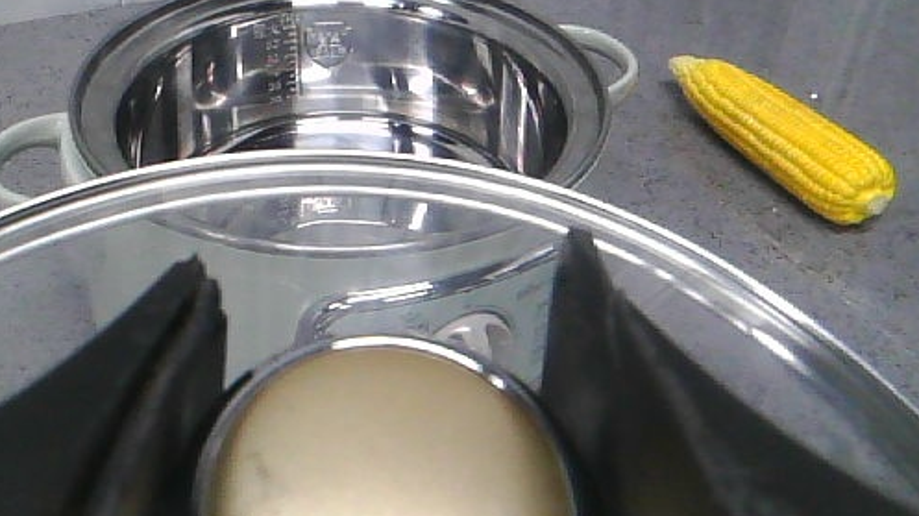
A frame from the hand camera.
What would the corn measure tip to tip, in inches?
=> 7.0
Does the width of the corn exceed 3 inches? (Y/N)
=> N.
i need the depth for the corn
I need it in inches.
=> 20.8
